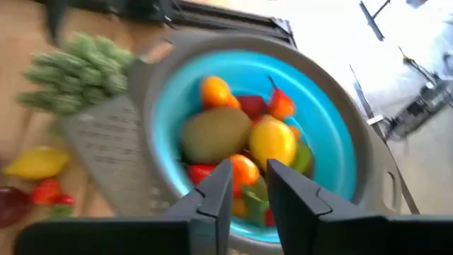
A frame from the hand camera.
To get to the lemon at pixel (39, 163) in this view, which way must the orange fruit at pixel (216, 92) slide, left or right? left
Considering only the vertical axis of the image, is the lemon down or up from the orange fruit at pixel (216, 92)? down
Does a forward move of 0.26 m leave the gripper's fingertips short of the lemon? no
